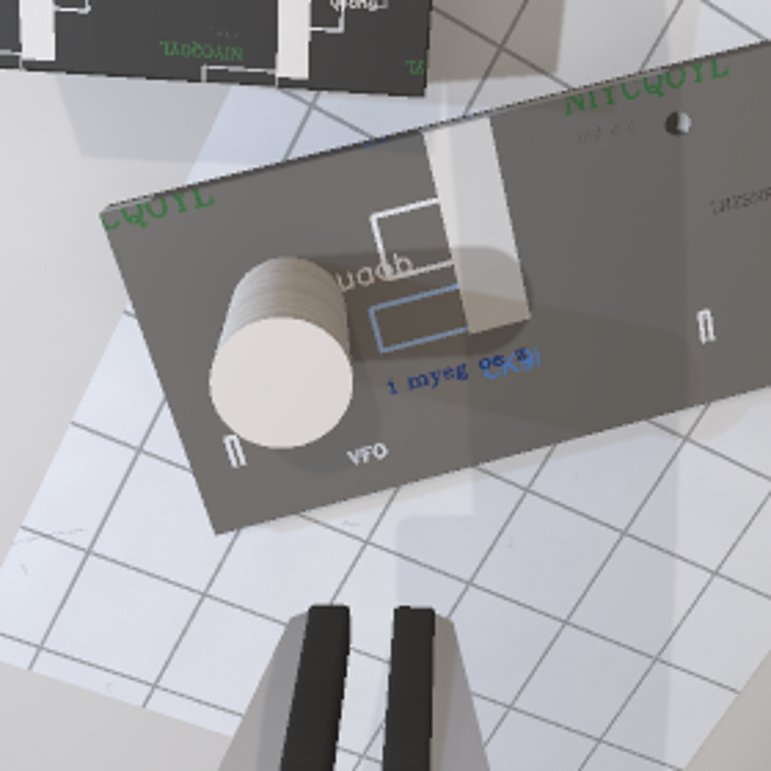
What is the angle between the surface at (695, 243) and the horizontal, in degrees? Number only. 0
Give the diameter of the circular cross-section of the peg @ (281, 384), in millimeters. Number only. 33
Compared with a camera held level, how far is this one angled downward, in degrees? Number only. 67
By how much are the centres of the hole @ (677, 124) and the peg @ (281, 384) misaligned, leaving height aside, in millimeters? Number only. 124
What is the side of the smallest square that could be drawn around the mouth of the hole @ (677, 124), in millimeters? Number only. 7
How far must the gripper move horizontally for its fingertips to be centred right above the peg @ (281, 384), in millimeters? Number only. 16
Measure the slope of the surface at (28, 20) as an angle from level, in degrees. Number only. 0
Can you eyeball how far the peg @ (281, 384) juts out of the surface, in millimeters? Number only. 53
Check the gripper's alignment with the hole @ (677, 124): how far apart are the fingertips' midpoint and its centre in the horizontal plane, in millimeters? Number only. 110
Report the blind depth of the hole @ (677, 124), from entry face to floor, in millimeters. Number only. 11
